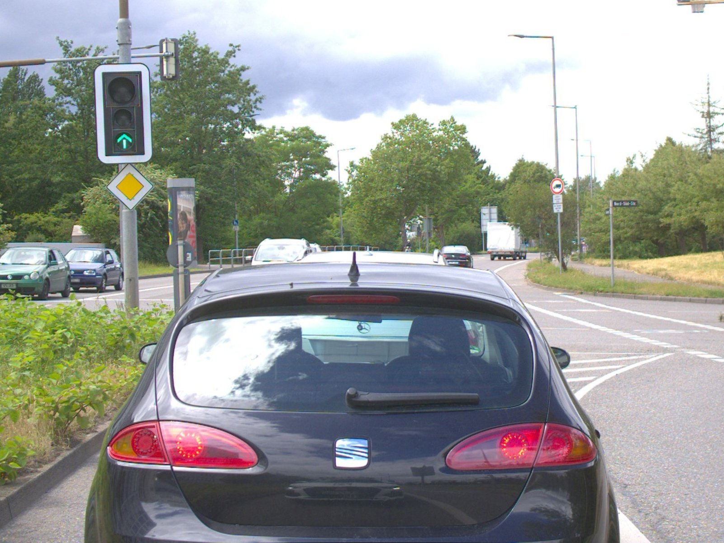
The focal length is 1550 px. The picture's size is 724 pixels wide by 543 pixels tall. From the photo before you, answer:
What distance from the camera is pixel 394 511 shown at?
4.52m

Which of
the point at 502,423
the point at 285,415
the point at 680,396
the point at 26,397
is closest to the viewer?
the point at 502,423

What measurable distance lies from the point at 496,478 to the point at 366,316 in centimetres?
70

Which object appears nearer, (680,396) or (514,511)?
(514,511)

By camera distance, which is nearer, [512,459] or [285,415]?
[512,459]

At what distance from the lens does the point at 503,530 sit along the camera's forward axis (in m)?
4.53

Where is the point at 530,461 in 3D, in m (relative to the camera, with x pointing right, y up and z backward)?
(0.51, -0.57, -4.66)

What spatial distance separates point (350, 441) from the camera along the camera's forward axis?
4.56 m

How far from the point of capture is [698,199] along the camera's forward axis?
77941 mm

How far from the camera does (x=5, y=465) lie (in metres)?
8.92

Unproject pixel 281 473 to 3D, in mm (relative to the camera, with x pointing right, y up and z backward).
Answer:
(-239, -596, -4593)

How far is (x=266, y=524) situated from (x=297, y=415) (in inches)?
21.7

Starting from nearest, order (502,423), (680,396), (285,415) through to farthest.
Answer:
(502,423) < (285,415) < (680,396)

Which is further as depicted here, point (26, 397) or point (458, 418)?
point (26, 397)

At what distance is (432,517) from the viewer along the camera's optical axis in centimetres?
451

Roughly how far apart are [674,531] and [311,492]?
4.50 m

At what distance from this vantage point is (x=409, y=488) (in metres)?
4.60

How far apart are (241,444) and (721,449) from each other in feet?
26.5

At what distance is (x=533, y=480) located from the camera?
4.66m

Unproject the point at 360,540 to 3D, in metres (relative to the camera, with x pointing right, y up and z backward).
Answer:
(0.00, -0.79, -4.57)

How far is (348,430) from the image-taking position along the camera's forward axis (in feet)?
15.2

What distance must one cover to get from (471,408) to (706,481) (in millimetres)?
5654

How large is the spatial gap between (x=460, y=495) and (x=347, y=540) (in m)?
0.40
